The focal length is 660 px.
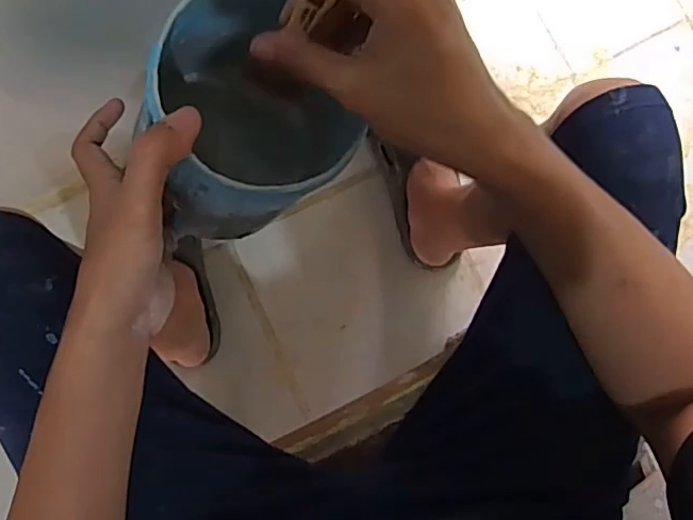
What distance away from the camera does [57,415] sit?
34.5cm

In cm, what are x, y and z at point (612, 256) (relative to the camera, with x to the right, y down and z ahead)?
(15.2, 0.0, 35.1)

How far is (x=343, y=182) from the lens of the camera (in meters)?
0.925

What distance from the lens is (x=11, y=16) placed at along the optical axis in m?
0.411

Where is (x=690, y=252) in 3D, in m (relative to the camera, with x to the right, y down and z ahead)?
(0.575, -0.002, 0.983)

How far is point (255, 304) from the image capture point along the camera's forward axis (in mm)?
910

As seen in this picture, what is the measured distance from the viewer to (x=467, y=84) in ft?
1.011

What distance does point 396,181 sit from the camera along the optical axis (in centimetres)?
90.3

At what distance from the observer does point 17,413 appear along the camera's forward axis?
378mm

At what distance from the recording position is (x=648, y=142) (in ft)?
1.331

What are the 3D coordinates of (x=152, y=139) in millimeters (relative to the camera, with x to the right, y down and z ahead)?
(-98, -61, 320)

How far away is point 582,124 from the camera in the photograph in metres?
0.423
